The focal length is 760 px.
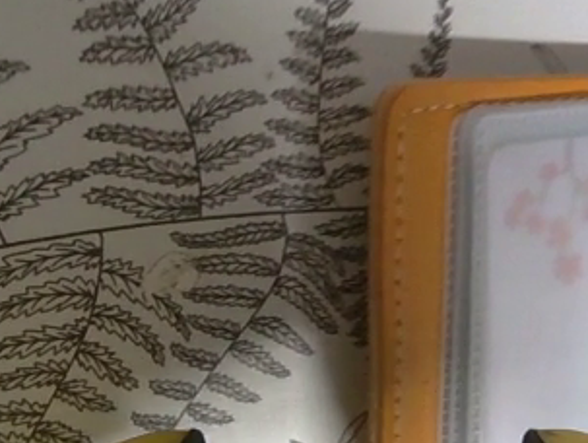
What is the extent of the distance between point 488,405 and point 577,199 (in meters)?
0.035

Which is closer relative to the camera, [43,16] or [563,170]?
[43,16]

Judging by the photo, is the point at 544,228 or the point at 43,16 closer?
the point at 43,16

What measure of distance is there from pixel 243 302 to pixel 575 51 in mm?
68

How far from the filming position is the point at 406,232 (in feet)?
0.348

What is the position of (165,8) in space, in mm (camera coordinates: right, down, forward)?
(-16, -27, 96)

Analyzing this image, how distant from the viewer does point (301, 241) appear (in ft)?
0.363

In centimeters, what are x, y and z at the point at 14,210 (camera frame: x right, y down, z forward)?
(-3.4, -0.1, 9.5)

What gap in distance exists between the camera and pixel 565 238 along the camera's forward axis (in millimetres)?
116

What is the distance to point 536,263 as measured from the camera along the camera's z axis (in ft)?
0.377

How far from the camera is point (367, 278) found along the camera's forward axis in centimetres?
11.6

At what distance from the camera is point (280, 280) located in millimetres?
111

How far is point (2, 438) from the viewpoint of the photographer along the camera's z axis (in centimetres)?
10.1

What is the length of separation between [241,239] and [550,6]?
62 millimetres

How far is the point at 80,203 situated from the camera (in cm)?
9.8

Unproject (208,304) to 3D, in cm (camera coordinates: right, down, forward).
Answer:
(-1.2, 1.1, 10.7)

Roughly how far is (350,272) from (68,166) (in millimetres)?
44

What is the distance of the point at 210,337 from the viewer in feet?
0.357
